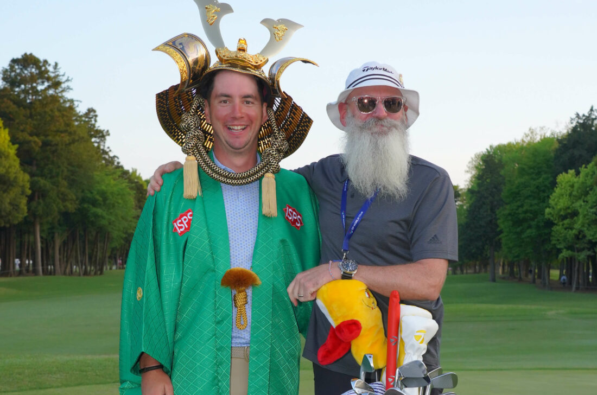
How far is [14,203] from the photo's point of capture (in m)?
35.9

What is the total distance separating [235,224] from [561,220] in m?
39.5

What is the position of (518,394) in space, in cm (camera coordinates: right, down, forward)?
(210, 187, 620)

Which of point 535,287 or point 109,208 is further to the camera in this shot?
point 109,208

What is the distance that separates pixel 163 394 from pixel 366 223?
1.28m

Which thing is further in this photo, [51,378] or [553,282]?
[553,282]

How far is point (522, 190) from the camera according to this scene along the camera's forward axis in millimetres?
44031

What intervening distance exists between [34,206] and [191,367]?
4055 centimetres

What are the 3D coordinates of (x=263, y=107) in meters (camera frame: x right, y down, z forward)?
(-0.20, -0.50, 3.64)

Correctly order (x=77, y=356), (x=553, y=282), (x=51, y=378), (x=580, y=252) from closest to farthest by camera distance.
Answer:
(x=51, y=378), (x=77, y=356), (x=580, y=252), (x=553, y=282)

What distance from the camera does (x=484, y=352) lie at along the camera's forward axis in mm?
11414

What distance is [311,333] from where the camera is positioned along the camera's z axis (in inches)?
125

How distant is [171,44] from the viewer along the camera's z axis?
11.3ft

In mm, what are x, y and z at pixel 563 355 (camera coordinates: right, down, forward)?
(4435, 2637, 10883)

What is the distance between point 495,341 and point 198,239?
11169 mm

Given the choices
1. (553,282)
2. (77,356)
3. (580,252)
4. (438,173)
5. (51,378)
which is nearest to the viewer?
(438,173)

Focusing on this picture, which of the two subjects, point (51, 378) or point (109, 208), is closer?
point (51, 378)

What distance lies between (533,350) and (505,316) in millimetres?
7123

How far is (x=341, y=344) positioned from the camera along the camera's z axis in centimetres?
258

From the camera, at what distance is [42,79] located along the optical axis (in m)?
42.0

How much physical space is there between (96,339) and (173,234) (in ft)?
36.7

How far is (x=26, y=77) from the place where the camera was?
4116 cm

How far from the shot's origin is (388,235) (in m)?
3.01
